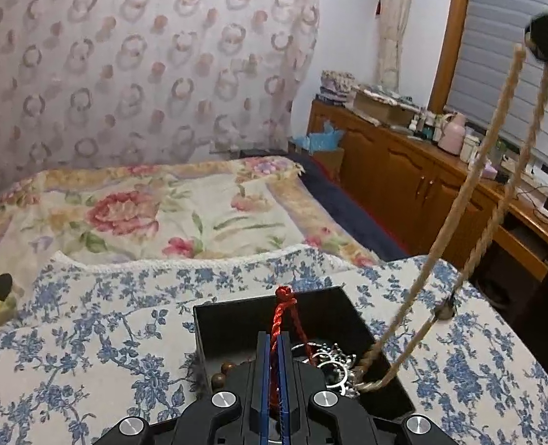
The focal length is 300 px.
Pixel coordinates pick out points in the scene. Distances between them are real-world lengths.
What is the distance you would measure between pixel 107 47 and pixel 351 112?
1603 millimetres

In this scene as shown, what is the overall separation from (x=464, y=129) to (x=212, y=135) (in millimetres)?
1604

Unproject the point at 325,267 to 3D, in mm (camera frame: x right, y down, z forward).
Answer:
(125, 107, 704)

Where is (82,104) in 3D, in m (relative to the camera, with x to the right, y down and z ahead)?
(-1.155, -0.773, 1.450)

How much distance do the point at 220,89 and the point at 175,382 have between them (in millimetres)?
1930

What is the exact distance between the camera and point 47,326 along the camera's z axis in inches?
8.60

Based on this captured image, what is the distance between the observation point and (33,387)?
16.3cm

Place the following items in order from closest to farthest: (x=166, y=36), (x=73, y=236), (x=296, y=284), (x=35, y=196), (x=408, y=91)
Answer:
(x=296, y=284) → (x=73, y=236) → (x=35, y=196) → (x=166, y=36) → (x=408, y=91)

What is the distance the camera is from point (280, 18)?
5.489ft

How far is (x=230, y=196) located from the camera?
1093 millimetres

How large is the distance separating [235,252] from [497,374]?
69.2cm

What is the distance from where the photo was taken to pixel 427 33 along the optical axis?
60.94 inches

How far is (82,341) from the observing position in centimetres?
21.8

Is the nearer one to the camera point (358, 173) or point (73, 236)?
point (73, 236)

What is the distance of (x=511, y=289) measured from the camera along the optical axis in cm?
115.1

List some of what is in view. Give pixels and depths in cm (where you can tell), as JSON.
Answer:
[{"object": "wooden sideboard", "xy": [417, 181], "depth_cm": 142.2}, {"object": "long beige bead necklace", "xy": [457, 207]}, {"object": "red braided cord bracelet", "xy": [283, 307]}, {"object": "black open jewelry box", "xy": [225, 319], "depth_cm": 21.9}, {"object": "silver chain", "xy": [335, 363]}]

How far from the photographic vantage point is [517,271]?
1.089 meters

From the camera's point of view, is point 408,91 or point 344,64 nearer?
point 408,91
